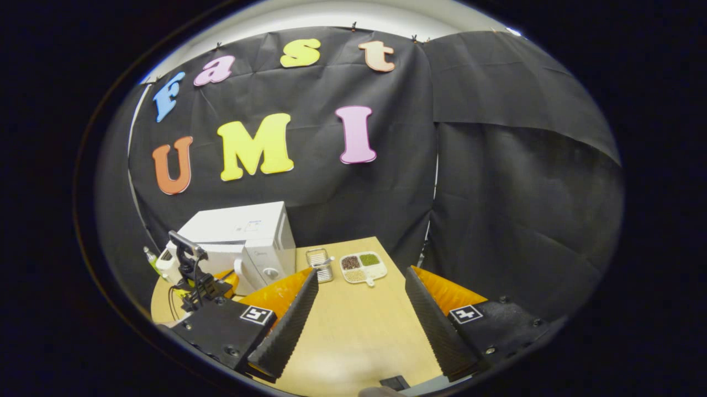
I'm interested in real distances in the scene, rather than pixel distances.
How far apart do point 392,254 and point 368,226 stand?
1.052 feet

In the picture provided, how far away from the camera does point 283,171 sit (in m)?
0.738

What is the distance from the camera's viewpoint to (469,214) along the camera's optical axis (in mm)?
719

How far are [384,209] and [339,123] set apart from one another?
1.806 ft

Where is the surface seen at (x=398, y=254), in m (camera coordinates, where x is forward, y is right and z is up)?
(1.095, 0.289, -0.387)

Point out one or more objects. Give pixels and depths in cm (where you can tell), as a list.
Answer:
- microwave oven (249,242): 39.5 cm
- basket (320,264)

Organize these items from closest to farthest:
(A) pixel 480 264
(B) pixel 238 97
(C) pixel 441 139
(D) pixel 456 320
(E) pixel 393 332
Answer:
1. (D) pixel 456 320
2. (E) pixel 393 332
3. (B) pixel 238 97
4. (A) pixel 480 264
5. (C) pixel 441 139

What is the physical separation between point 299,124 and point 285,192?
0.356 meters

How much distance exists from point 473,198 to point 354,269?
63.1cm

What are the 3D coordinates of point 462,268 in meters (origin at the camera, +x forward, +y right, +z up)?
(0.783, 0.599, -0.412)

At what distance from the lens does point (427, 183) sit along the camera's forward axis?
0.933 metres

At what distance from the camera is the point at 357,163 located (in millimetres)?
807

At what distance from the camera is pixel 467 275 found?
2.432 ft

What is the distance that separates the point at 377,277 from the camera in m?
0.559

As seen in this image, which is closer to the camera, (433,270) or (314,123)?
(314,123)

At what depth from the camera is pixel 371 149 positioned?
0.797 m

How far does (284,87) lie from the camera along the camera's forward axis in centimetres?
58.5

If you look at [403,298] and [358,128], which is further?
[358,128]
